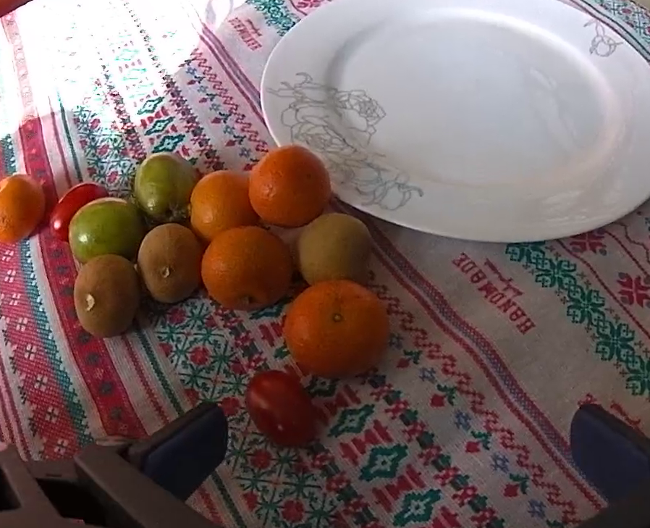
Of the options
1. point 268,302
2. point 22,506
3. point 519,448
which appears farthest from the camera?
point 268,302

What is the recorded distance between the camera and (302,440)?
0.160 metres

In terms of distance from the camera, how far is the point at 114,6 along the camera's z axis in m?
0.324

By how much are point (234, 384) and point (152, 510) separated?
4.47 inches

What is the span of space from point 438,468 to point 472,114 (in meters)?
0.161

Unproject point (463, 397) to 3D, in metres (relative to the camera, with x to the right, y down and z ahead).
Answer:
(0.044, 0.043, 0.166)

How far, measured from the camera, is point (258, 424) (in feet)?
0.535

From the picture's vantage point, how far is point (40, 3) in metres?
0.329

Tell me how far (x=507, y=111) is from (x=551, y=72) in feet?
0.147

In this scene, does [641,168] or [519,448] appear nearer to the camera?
[519,448]

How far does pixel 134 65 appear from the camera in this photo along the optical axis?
28.7 cm

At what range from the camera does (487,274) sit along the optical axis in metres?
0.192

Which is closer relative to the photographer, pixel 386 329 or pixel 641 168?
pixel 386 329

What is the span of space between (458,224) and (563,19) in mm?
175

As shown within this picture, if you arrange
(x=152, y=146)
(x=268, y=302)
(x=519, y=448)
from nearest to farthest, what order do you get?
(x=519, y=448) < (x=268, y=302) < (x=152, y=146)

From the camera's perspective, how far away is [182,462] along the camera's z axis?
0.107 meters

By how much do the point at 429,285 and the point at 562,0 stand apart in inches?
9.14

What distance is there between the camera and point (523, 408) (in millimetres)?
164

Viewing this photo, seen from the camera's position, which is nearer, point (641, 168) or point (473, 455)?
point (473, 455)

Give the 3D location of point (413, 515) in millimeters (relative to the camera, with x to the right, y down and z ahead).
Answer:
(25, 76, 149)

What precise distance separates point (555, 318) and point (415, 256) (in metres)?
0.057

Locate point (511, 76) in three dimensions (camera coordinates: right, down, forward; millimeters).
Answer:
(93, -97, 253)

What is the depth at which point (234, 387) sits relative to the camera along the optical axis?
0.595 ft
